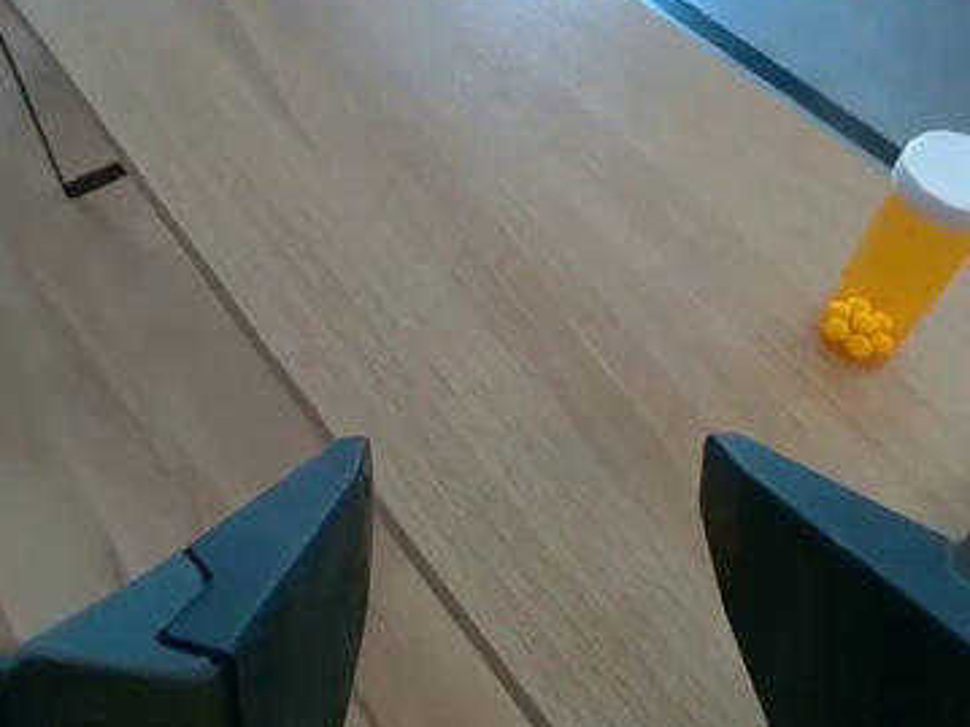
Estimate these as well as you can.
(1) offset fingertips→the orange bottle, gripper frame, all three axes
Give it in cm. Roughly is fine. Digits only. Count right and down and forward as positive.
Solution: (9, 0, 10)
